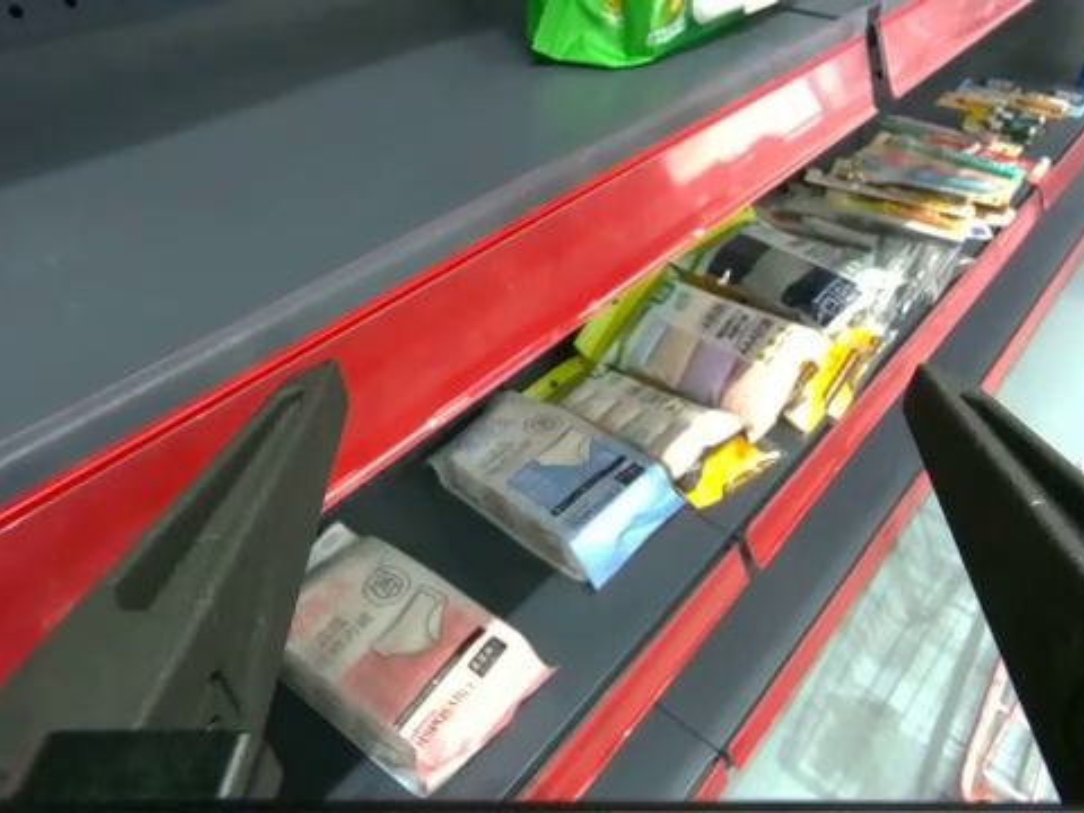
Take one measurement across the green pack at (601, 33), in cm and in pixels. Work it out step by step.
Real size ≈ 8.7 cm
Edge pixels: (529, 33), (714, 33)
Apparent size = 714 − 529 = 185 px
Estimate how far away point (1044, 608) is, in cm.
9.7
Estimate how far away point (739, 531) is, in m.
0.668
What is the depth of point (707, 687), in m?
0.957
